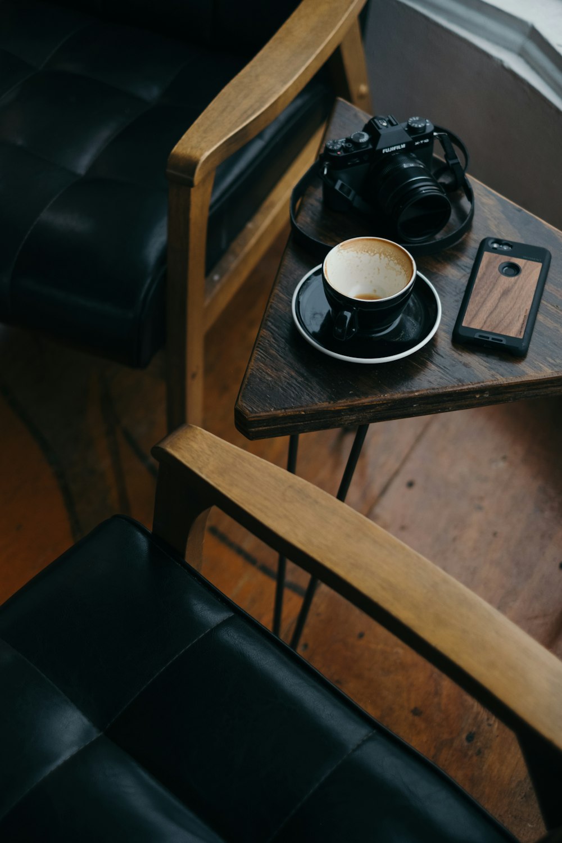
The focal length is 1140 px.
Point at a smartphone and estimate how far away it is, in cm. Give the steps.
Pixel: (502, 296)
Edge pixels: (485, 347), (520, 243)
Size in pixels = sqrt((520 - 485)**2 + (347 - 243)**2) = 110 px
True size ~ 10.5 cm
Distance from the camera = focal length * true size / size in pixels = 1140 * 10.5 / 110 = 108.8 cm
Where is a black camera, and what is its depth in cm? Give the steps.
Pixel: (388, 177)
Edge pixels: (332, 140), (447, 221)
Size in pixels = sqrt((447 - 332)**2 + (221 - 140)**2) = 141 px
True size ~ 13.8 cm
Distance from the camera = focal length * true size / size in pixels = 1140 * 13.8 / 141 = 111.6 cm
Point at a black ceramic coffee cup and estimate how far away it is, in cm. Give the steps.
Pixel: (367, 285)
Edge pixels: (348, 339), (381, 238)
Size in pixels = sqrt((381 - 348)**2 + (339 - 238)**2) = 106 px
True size ~ 9.9 cm
Distance from the camera = focal length * true size / size in pixels = 1140 * 9.9 / 106 = 106.5 cm
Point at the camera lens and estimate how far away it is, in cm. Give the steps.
Pixel: (409, 196)
Edge pixels: (384, 158), (435, 234)
Size in pixels = sqrt((435 - 384)**2 + (234 - 158)**2) = 92 px
True size ~ 8.7 cm
Distance from the camera = focal length * true size / size in pixels = 1140 * 8.7 / 92 = 107.8 cm
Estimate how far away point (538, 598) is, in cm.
144.0
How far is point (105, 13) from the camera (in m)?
1.539
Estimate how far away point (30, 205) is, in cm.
128.4
